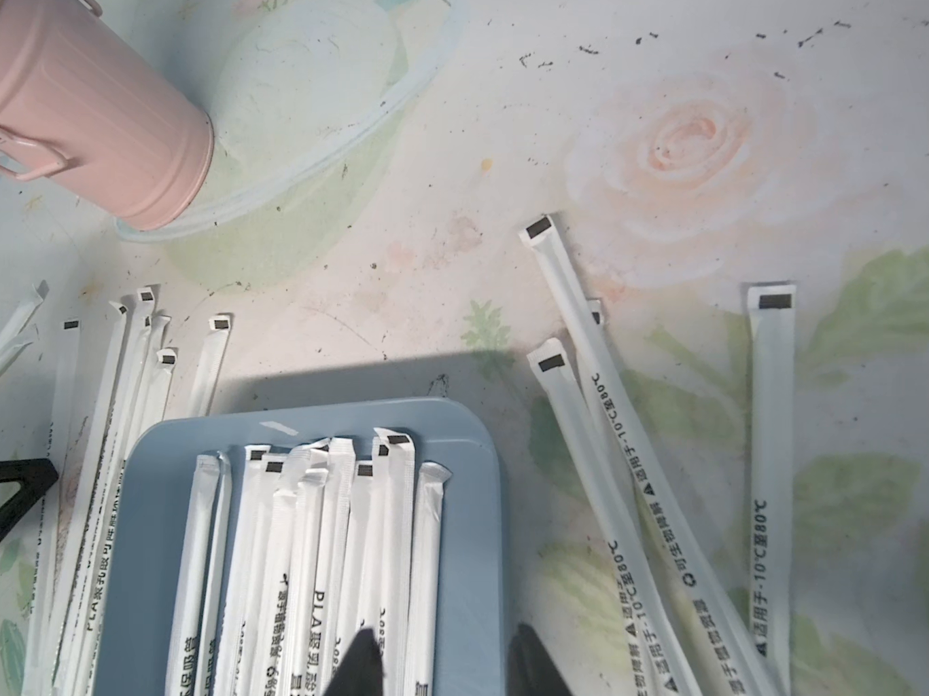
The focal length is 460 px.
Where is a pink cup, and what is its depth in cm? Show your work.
Location: (52, 95)
Endpoints: (32, 178), (124, 43)
Span in the image = √((124 − 32)² + (178 − 43)²) = 163 px
Actual span ≈ 8.9 cm
Distance = focal length × actual span ÷ span in the image = 460 × 8.9 ÷ 163 = 25.1 cm
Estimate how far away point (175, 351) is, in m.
0.290
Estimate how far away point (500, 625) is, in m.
0.176
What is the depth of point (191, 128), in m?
0.302
